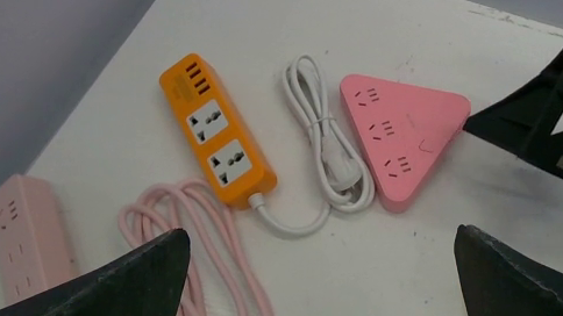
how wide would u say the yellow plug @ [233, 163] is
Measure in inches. It's about 2.1 inches across.
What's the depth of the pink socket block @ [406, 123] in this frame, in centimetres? It's 44.1 centimetres away.
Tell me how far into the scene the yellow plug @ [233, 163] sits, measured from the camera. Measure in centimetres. 39.8 centimetres.
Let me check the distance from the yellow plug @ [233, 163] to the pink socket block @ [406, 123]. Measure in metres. I'd say 0.168 metres.
